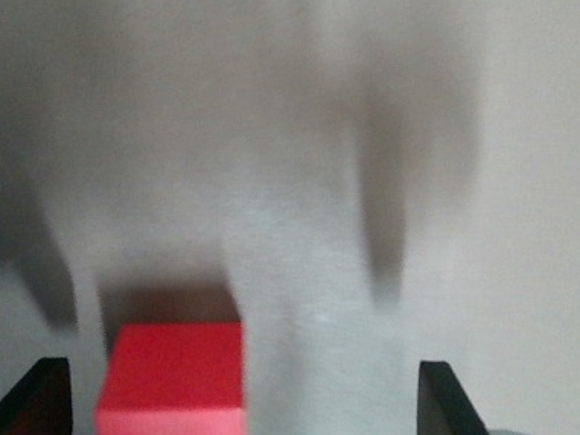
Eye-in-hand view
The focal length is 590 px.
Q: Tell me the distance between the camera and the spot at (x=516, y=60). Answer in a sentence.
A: Measured from the camera, the spot at (x=516, y=60) is 0.141 m away.
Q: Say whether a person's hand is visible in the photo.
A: No
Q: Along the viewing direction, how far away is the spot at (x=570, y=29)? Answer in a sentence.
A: From the lens, the spot at (x=570, y=29) is about 0.138 m away.
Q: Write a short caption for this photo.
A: Red block on a pale surface
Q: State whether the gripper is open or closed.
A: Open
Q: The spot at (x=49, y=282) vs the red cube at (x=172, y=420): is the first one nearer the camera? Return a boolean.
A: False
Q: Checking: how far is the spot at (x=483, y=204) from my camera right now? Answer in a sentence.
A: Along the camera's viewing axis, the spot at (x=483, y=204) is 0.158 m out.
